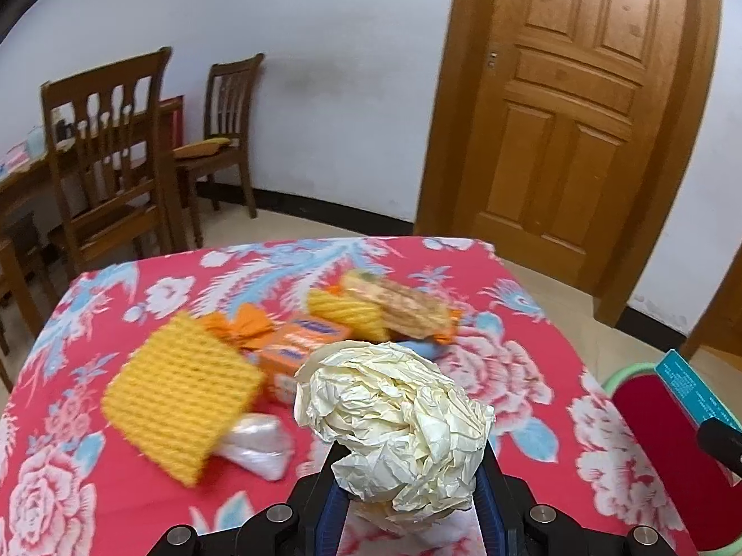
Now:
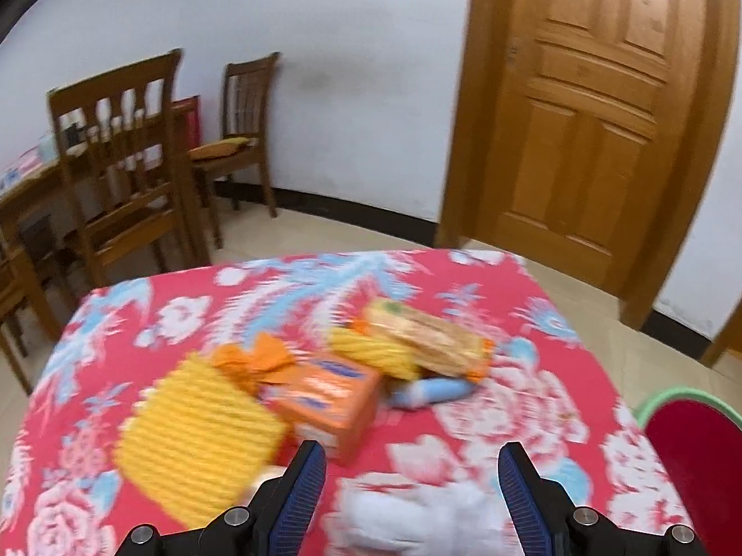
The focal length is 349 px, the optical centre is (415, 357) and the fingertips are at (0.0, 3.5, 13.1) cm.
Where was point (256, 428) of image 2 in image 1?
[238, 376]
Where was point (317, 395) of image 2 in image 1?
[294, 347]
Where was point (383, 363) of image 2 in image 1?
[355, 320]
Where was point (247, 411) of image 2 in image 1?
[229, 361]
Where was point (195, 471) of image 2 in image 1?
[179, 414]
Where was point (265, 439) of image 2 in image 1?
[246, 384]
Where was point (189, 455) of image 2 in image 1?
[174, 399]
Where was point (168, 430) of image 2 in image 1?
[155, 377]
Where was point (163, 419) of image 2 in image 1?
[151, 367]
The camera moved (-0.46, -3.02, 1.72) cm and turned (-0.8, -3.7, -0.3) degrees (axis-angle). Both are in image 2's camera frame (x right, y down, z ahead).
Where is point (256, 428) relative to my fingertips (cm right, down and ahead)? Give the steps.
Match in image 1: (238, 376)
Lens distortion: too large to triangulate
Depth ~ 16.8 cm
Right of the camera ~ -8.4 cm
Down from the camera ~ 3.8 cm
Offset = (right, down, depth) - fingertips = (-8.4, 3.8, 16.8) - (0.0, 3.5, 13.1) = (-8.4, 0.3, 3.7) cm
Between the fingers? no
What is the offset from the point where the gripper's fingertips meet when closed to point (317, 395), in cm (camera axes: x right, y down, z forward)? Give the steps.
Match in image 1: (294, 347)
Lens distortion: small
Corrected for the turn = (294, 347) rotated by (0.8, 3.7, 0.3) degrees = (319, 342)
Shift in y = 342 - 395 = -53 px
Pixels from centre = 342 - 357 = -15 px
Depth = (focal length * move down - pixels from centre * move ahead) / shift = (349 * (-3.02) - (-15) * 1.72) / (-53) = (-1053.98 - (-25.8)) / (-53) = -1028.18 / (-53) = 19.4 cm
Right of the camera ~ -5.7 cm
Down from the camera ~ 2.1 cm
Offset = (right, down, depth) - fingertips = (-5.7, 2.1, 19.4) - (0.0, 3.5, 13.1) = (-5.7, -1.4, 6.3) cm
Between the fingers? no
